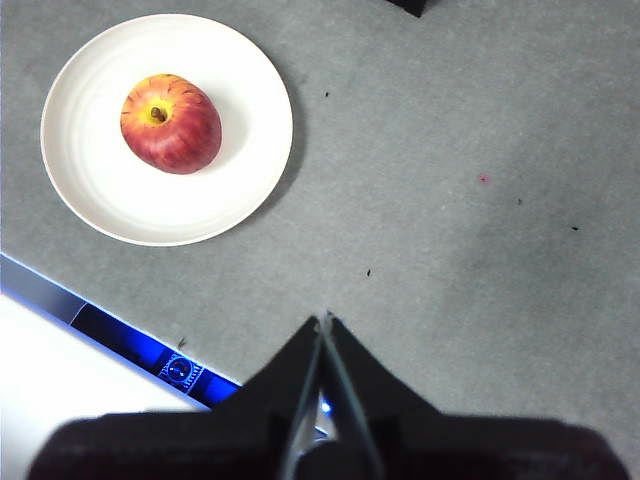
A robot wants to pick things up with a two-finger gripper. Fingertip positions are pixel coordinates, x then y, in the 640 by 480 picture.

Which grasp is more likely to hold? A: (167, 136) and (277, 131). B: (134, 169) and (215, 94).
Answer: B

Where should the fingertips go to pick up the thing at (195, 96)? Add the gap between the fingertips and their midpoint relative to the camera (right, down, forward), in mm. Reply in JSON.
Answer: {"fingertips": [[124, 161], [224, 100]], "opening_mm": 90, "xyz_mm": [-119, -84, 352]}

